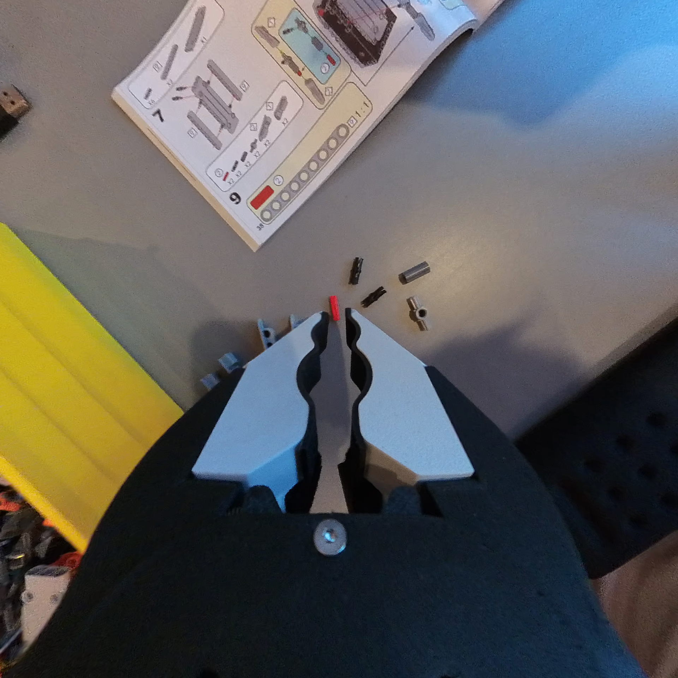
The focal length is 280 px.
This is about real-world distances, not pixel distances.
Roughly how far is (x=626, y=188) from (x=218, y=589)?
26.5 centimetres

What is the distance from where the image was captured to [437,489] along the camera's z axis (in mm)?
61

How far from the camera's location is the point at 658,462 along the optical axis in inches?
6.64

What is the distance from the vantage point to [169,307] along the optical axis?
0.613 feet

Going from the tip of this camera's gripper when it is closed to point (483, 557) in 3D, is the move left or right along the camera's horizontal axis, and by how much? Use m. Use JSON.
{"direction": "right", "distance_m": 0.025}

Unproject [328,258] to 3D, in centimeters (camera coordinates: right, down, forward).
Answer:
(-0.7, -5.1, 18.1)

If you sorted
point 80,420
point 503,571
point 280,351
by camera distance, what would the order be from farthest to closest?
1. point 80,420
2. point 280,351
3. point 503,571

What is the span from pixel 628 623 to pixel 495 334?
25.0cm

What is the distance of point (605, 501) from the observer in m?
0.172

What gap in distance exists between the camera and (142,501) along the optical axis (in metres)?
0.059

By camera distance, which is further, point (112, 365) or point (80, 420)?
point (112, 365)

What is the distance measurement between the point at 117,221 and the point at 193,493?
0.196 meters

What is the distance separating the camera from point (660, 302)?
0.587 feet

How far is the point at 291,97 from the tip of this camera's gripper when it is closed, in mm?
129

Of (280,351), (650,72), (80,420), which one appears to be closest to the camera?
(280,351)

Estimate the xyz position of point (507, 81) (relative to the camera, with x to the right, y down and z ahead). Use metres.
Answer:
(0.099, -0.151, 0.167)

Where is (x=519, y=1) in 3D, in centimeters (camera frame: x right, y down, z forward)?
(10.3, -19.2, 16.2)

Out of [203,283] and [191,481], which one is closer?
[191,481]

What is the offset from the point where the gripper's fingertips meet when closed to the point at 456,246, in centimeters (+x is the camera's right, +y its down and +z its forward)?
(7.4, -4.4, 2.6)

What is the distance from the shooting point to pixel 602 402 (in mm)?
173

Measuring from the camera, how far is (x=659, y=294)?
17.8cm

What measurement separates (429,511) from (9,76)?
31.6 cm

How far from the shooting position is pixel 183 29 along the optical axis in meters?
0.166

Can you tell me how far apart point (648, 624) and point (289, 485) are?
318 millimetres

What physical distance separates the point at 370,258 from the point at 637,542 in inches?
9.49

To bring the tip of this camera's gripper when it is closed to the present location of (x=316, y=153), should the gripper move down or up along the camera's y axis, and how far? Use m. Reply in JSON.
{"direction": "up", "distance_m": 0.097}
